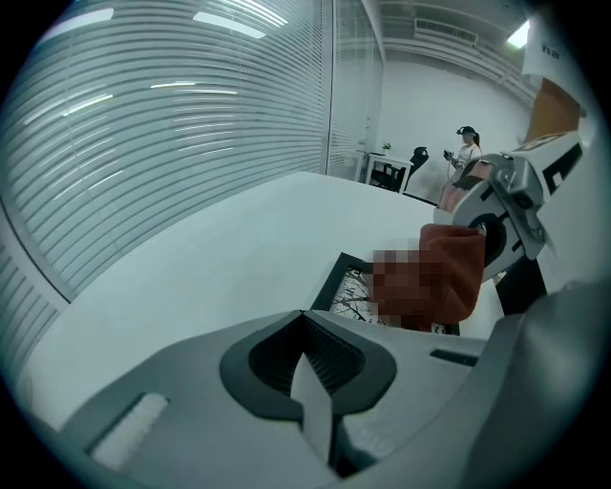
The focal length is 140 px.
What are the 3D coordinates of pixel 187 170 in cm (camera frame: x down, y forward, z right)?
(-16.0, 24.6, -26.2)

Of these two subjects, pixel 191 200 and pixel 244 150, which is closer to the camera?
pixel 191 200

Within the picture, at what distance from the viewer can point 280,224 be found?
0.859 ft

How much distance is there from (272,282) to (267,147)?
44.7cm

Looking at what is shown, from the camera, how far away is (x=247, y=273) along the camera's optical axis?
0.174 m

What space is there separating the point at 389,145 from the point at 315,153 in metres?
2.303

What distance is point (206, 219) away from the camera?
0.268 m

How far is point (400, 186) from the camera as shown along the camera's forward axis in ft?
5.690

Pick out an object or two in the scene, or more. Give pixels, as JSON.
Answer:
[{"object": "person", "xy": [467, 158]}, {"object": "cloth", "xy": [452, 271]}]

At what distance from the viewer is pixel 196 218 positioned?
26.9 cm

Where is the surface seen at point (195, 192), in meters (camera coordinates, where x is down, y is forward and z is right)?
(-0.119, 0.281, -0.261)

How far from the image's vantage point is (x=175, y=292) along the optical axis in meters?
0.137

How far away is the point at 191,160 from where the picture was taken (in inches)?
9.61

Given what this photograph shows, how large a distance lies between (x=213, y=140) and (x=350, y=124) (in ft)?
3.489

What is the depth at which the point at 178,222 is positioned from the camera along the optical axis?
10.15 inches

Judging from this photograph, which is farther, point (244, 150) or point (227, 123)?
point (244, 150)

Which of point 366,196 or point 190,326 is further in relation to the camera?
point 366,196

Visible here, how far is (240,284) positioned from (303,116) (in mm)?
659
